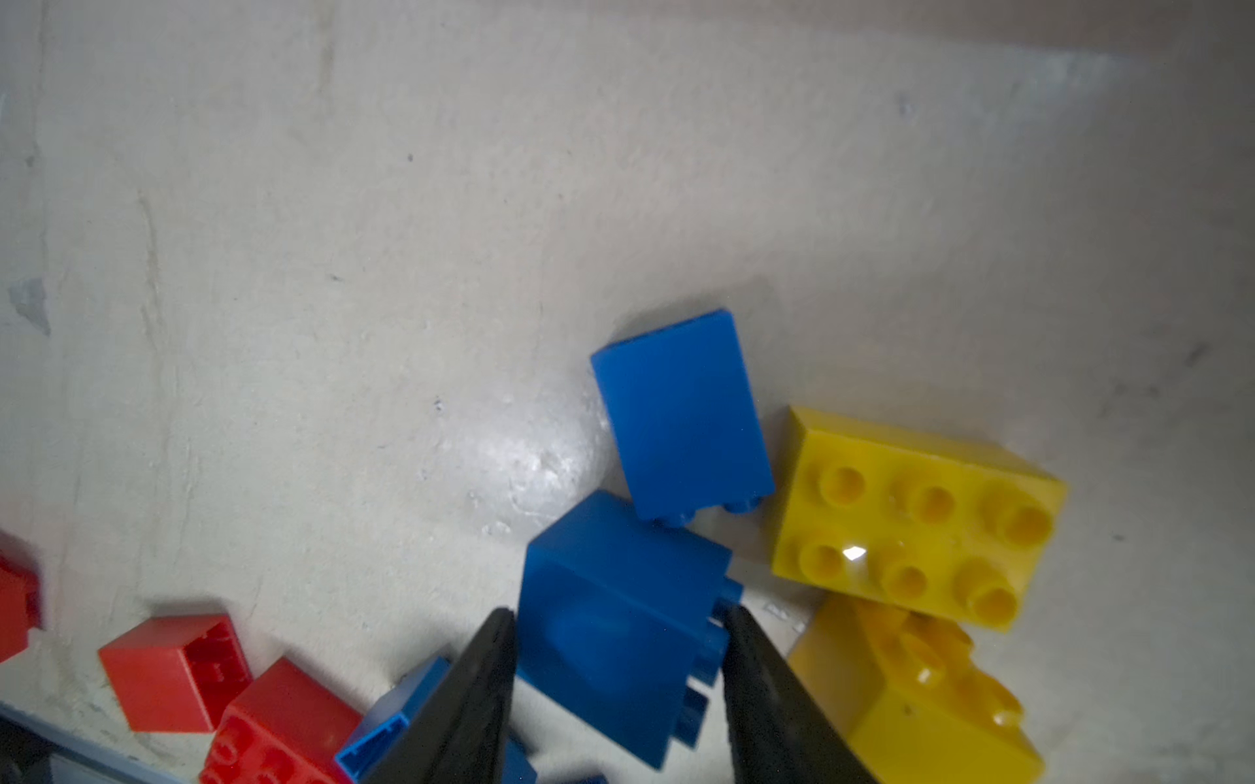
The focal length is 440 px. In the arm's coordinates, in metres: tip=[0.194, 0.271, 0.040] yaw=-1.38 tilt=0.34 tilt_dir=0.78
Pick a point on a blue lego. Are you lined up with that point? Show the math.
Blue lego: pixel (612, 631)
Going straight down, the gripper lands at: (615, 638)
Gap right in the image ≈ 0.000 m
Gap up in the image ≈ 0.007 m
Image right, in the arm's axes = (cos(yaw), sin(yaw)) = (cos(-1.38), sin(-1.38)) = (0.190, -0.982)
Image up, in the arm's axes = (-sin(yaw), cos(yaw)) = (0.982, 0.190)
Move = gap right × image right + gap up × image up = 0.000 × (0.190, -0.982) + 0.007 × (0.982, 0.190) = (0.007, 0.001) m
New position = tip + move = (0.194, 0.271) + (0.007, 0.001) = (0.201, 0.272) m
Length of the move = √(0.007² + 0.001²) = 0.007 m
Lined up (within 0.02 m)? 0.007 < 0.02, so yes
